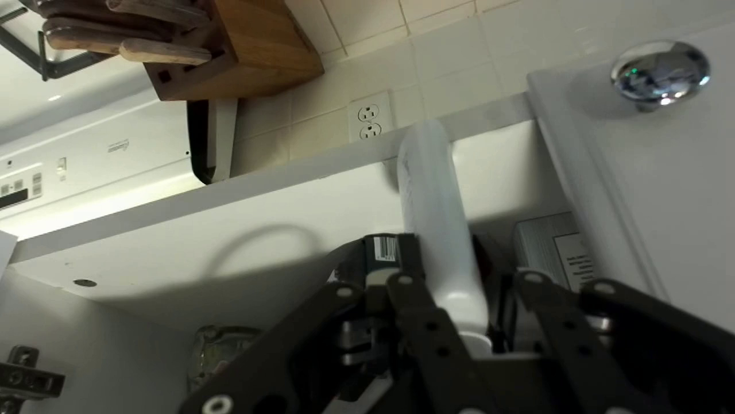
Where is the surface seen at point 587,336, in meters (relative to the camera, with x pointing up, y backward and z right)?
(-0.028, -0.095, 0.049)

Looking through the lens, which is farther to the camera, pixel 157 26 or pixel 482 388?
pixel 157 26

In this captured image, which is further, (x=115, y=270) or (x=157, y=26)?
(x=157, y=26)

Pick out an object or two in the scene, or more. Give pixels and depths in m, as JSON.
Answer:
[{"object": "grey box", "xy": [540, 248], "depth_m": 0.285}]

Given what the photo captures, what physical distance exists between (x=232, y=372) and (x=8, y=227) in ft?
2.570

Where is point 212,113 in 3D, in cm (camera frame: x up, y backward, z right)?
(15.0, -65.4, -24.5)

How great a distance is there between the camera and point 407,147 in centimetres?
21.4

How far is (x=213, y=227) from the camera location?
27.3 cm

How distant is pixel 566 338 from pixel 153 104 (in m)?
0.670

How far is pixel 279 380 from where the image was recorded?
89mm

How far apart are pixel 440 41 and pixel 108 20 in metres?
0.478

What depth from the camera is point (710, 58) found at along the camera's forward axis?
16.9 centimetres

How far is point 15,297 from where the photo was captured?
297mm

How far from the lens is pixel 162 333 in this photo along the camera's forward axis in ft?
1.364

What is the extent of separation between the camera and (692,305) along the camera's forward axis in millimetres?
134

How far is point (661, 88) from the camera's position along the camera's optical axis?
6.20 inches

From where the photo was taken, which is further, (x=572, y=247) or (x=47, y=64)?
(x=47, y=64)

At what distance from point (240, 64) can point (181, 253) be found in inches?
10.05
